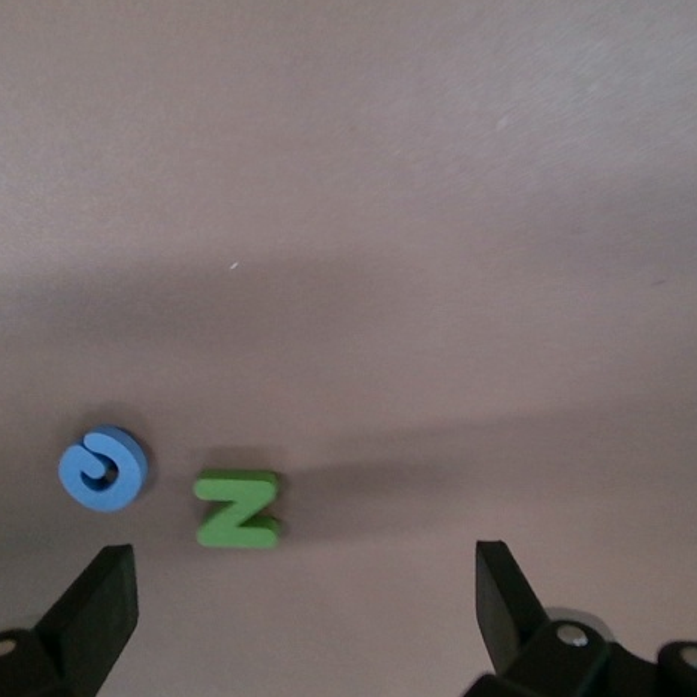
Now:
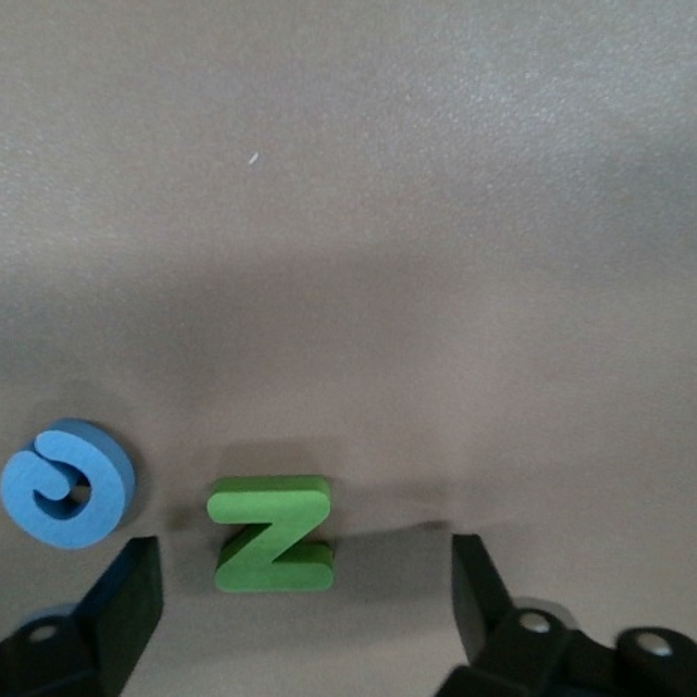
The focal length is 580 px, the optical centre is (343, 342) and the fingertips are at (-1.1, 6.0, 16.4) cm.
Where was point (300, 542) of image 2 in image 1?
[256, 514]
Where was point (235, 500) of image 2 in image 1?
[212, 485]
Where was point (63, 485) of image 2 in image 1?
[100, 469]
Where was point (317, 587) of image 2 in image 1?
[265, 545]
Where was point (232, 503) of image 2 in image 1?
[210, 487]
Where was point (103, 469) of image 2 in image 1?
[127, 460]
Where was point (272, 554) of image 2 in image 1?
[236, 521]
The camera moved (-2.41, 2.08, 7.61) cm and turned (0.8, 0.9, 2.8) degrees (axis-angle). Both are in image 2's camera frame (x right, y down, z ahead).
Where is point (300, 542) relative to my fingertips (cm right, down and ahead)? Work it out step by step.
Match in image 1: (256, 514)
Lens distortion: small
Corrected for the turn = (256, 514) rotated by (-0.8, -0.9, -2.8) degrees = (255, 528)
Shift in x = 255 − 300 = -45 px
Pixels from centre = 255 − 343 = -88 px
Depth = (focal length × move right − pixels from centre × move ahead) / shift = (580 × (-2.41) − (-88) × 7.61) / (-45) = (-1397.8 − (-669.68)) / (-45) = -728.12 / (-45) = 16.2 cm
Right of the camera = (x − centre x) × depth / focal length = (300 − 343) × 16.2 / 580 = -1.2 cm
Down from the camera = (y − centre y) × depth / focal length = (542 − 342) × 16.2 / 580 = 5.6 cm
Offset = (right, down, depth) − fingertips = (-1.2, 5.6, 16.2) − (-1.1, 6.0, 16.4) = (-0.1, -0.4, -0.2) cm
Is that point where the fingertips would close? yes
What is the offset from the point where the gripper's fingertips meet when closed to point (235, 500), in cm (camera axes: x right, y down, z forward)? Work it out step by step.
Match in image 1: (212, 485)
Lens distortion: small
Corrected for the turn = (212, 485) rotated by (-0.8, -0.9, -2.8) degrees = (209, 501)
Shift in x = 209 − 235 = -26 px
Pixels from centre = 209 − 343 = -134 px
Depth = (focal length × move right − pixels from centre × move ahead) / shift = (580 × (-2.41) − (-134) × 7.61) / (-26) = (-1397.8 − (-1019.74)) / (-26) = -378.06 / (-26) = 14.5 cm
Right of the camera = (x − centre x) × depth / focal length = (235 − 343) × 14.5 / 580 = -2.7 cm
Down from the camera = (y − centre y) × depth / focal length = (500 − 342) × 14.5 / 580 = 4.0 cm
Offset = (right, down, depth) − fingertips = (-2.7, 4.0, 14.5) − (-1.1, 6.0, 16.4) = (-1.6, -2.0, -1.9) cm
Is that point where the fingertips would close? no
